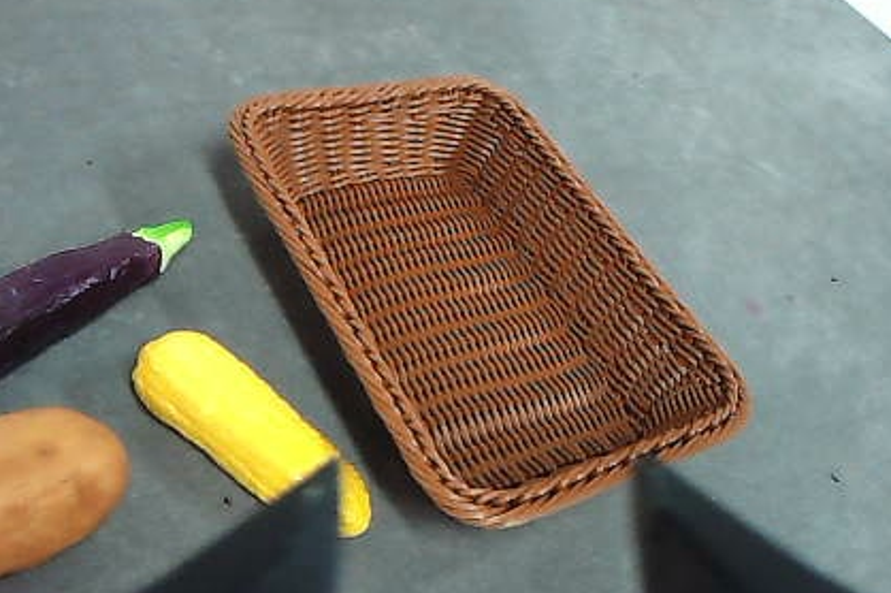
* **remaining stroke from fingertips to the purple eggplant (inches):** 11.6
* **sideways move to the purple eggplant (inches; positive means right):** -8.6
